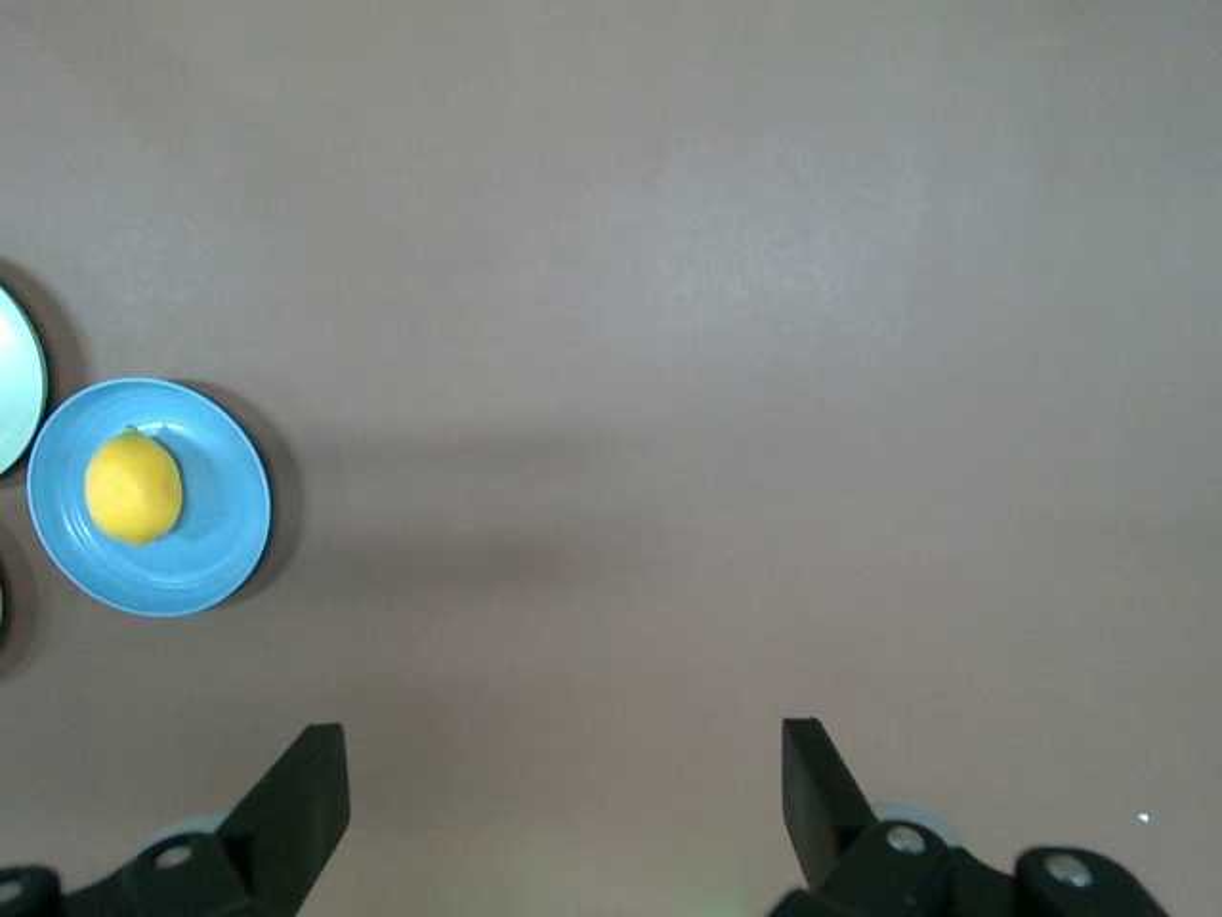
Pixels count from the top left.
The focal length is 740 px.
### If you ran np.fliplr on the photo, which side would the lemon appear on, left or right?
right

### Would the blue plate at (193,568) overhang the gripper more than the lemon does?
yes

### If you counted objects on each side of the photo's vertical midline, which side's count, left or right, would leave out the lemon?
right

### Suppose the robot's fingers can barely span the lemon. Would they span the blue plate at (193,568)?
no

